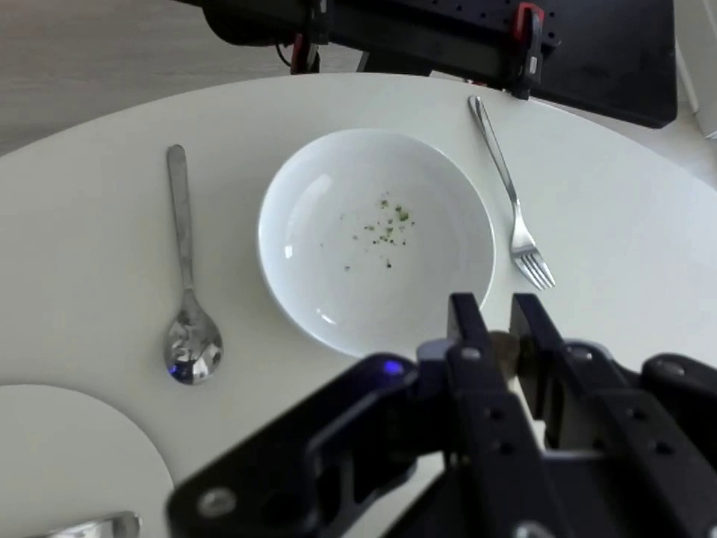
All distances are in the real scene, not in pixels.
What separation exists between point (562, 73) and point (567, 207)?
0.509ft

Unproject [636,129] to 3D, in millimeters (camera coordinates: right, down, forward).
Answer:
(821, -412, 1572)

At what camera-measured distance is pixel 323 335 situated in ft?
1.255

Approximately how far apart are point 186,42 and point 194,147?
90.7 centimetres

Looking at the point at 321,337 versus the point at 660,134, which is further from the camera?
the point at 660,134

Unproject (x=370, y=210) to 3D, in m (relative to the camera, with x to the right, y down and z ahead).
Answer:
(0.010, -0.048, 0.452)

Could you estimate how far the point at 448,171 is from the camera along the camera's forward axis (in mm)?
430

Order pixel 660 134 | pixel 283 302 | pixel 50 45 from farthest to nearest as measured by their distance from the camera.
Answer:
pixel 660 134, pixel 50 45, pixel 283 302

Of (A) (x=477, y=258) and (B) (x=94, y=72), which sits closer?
(A) (x=477, y=258)

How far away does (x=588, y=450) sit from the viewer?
102mm

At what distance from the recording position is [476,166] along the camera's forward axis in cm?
49.4

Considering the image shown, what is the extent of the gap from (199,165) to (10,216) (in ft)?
0.437

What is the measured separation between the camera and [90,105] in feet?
3.743

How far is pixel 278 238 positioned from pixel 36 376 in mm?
185

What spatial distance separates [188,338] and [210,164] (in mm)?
142

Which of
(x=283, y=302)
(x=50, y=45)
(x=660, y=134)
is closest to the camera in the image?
(x=283, y=302)

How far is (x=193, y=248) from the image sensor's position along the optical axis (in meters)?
0.424

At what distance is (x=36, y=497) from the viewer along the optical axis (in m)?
0.358

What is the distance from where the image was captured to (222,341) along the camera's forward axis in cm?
41.4

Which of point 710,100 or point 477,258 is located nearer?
point 477,258

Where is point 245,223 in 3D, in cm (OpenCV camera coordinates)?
(-8.8, -3.6, 43.7)

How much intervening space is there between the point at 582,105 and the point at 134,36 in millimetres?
1003

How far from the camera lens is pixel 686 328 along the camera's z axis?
0.502 meters
